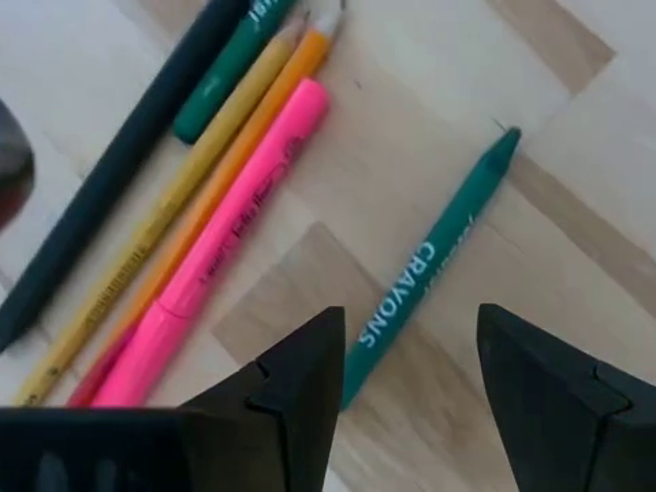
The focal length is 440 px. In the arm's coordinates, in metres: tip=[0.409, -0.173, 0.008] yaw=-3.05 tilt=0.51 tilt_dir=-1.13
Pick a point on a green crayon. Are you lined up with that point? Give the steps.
Green crayon: at (428, 274)
Spot straight below the gripper: (418, 325)
Gap right in the picture ≈ 0.003 m
Gap up in the picture ≈ 0.013 m
Picture right, in the arm's axes = (cos(yaw), sin(yaw)) = (cos(-3.05), sin(-3.05)) = (-0.996, -0.091)
Picture up, in the arm's axes = (-sin(yaw), cos(yaw)) = (0.091, -0.996)
Move = gap right * picture right + gap up * picture up = 0.003 * (-0.996, -0.091) + 0.013 * (0.091, -0.996) = (-0.002, -0.013) m
Target = tip + move = (0.409, -0.173) + (-0.002, -0.013) = (0.407, -0.186) m
Distance to move = sqrt((-0.002)^2 + (-0.013)^2) = 0.013 m
Lined up (within 0.02 m)? 0.013 < 0.02, so yes
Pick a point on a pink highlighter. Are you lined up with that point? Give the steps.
Pink highlighter: at (227, 246)
Spot straight below the gripper: (418, 325)
Gap right in the picture ≈ -0.053 m
Gap up in the picture ≈ 0.022 m
Picture right, in the arm's axes = (cos(yaw), sin(yaw)) = (cos(-3.05), sin(-3.05)) = (-0.996, -0.091)
Picture up, in the arm's axes = (-sin(yaw), cos(yaw)) = (0.091, -0.996)
Move = gap right * picture right + gap up * picture up = -0.053 * (-0.996, -0.091) + 0.022 * (0.091, -0.996) = (0.055, -0.017) m
Target = tip + move = (0.409, -0.173) + (0.055, -0.017) = (0.464, -0.190) m
Distance to move = sqrt(0.055^2 + (-0.017)^2) = 0.058 m
Lined up (within 0.02 m)? 0.058 >= 0.02, so no
